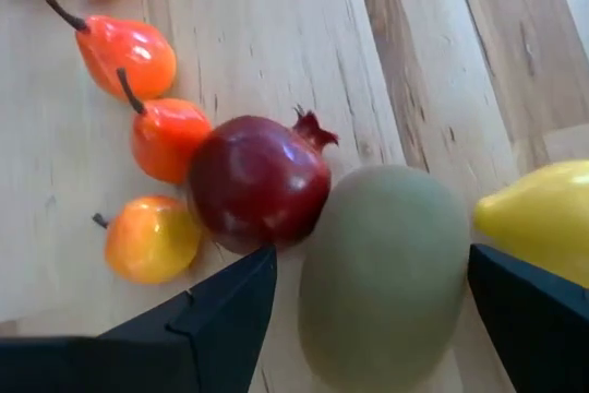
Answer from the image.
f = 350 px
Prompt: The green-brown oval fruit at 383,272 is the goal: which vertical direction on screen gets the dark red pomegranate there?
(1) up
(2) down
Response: (2) down

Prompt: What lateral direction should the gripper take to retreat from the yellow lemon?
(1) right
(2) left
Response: (2) left

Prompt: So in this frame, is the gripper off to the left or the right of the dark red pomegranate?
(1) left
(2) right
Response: (2) right

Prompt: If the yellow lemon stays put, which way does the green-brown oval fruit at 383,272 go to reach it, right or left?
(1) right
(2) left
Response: (1) right

